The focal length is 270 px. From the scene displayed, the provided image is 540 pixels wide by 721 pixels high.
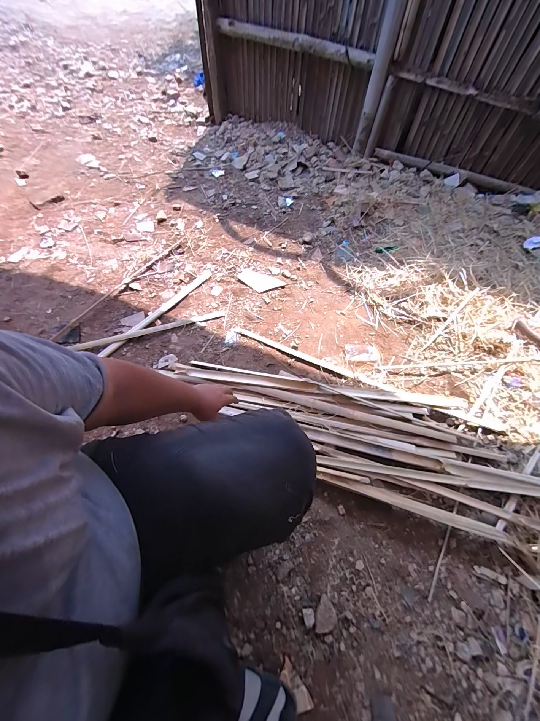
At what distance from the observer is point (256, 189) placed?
4.842ft

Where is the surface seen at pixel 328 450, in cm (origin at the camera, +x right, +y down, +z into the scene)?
(16.4, 25.2, 74.6)

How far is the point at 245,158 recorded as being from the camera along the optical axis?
1.60m

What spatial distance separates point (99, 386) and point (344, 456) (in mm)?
625

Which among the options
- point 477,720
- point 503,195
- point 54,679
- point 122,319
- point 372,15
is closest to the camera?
point 54,679

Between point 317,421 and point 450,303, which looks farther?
point 450,303

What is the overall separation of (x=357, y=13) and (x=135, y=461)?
6.791ft

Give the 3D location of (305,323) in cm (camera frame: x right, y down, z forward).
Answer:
(13.4, -14.0, 100.7)

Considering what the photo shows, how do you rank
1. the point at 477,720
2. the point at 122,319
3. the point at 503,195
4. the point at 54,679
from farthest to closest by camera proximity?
the point at 503,195, the point at 122,319, the point at 477,720, the point at 54,679

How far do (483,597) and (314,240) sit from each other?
1.31 m

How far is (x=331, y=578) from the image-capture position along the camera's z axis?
634mm

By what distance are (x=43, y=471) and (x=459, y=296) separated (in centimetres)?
122.4

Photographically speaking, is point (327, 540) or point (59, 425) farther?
point (327, 540)

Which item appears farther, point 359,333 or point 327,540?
point 359,333

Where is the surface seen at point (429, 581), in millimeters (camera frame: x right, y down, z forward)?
(378, 521, 632)

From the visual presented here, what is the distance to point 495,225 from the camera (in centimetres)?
128.6

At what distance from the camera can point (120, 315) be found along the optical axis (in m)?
0.98

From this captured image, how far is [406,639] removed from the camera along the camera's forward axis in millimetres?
581

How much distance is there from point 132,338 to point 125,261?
42.0cm

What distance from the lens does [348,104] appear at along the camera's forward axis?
4.823 feet

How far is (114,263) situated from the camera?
111.1cm

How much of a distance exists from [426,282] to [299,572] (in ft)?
3.42

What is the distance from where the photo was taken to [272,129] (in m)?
1.66
